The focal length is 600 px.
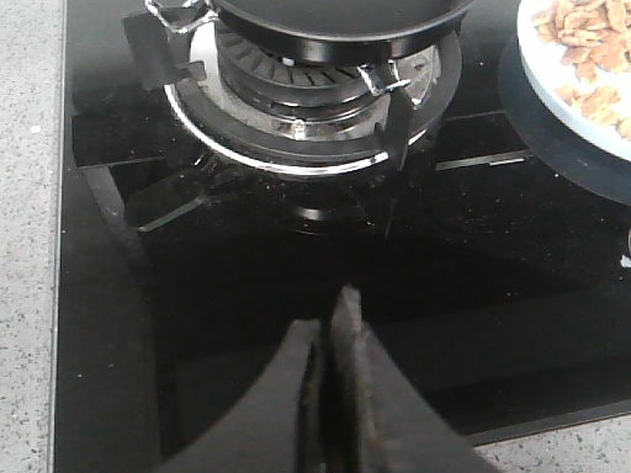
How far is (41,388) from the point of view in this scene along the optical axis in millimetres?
278

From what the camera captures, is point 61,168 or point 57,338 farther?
point 61,168

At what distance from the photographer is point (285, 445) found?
2.84 inches

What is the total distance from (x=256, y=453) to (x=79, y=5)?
409 millimetres

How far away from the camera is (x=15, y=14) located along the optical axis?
1.327 feet

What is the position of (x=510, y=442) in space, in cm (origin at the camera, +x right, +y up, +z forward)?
(8.7, -9.1, 26.8)

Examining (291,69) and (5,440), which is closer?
(5,440)

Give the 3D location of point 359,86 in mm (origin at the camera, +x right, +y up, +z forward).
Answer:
(24, 83, 333)

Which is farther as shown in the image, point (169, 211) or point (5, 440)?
point (169, 211)

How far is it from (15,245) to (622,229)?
31.8 cm

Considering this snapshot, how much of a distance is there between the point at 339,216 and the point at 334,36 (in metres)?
0.10

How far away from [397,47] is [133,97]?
17.0 centimetres

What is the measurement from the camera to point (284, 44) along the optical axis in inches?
10.83

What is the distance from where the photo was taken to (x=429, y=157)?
13.58 inches

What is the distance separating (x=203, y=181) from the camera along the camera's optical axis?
333mm

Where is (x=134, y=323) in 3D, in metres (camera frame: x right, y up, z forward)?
(-0.085, -0.041, 0.291)

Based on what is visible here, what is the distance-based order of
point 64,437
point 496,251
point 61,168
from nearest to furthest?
point 64,437
point 496,251
point 61,168

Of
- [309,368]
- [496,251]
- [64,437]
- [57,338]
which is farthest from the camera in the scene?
[496,251]

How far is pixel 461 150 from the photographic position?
34.8 cm

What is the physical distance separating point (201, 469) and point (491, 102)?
342mm

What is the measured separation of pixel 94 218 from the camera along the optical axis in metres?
0.32

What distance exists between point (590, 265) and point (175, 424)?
0.22 meters

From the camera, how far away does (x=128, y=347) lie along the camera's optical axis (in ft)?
0.93
